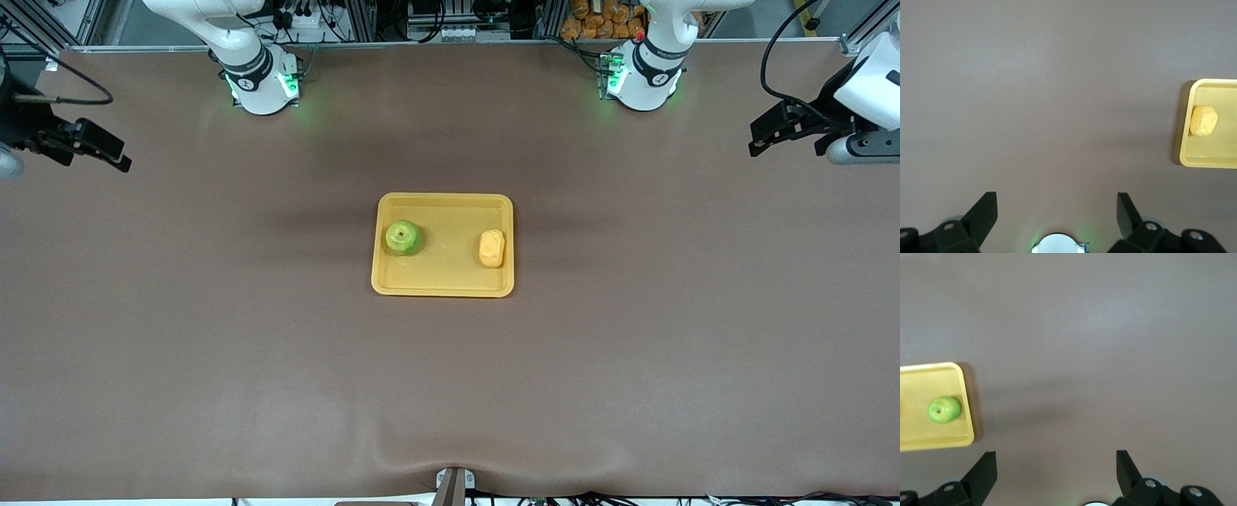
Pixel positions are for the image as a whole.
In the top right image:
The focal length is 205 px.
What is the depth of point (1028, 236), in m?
0.708
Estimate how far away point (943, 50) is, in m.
0.583
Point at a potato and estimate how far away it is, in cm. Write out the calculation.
Location: (1202, 120)
Edge pixels: (1199, 137), (1207, 105)
Apparent span = √((1207 - 1199)² + (137 - 105)²) = 33 px
Real span ≈ 8.9 cm
Depth = focal length × real span / apparent span = 205 × 8.9 / 33 = 55.3 cm
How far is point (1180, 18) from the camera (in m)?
0.539
